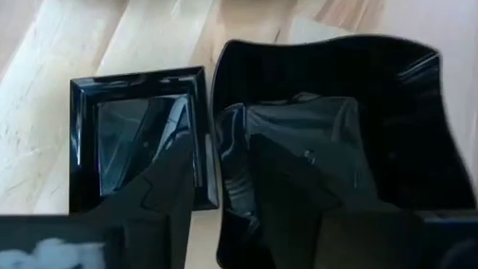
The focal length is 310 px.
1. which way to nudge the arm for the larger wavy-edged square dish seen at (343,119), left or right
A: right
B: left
A
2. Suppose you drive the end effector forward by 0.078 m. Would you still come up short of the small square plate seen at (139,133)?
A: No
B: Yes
A
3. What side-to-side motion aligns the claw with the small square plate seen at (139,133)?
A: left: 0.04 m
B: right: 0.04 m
A
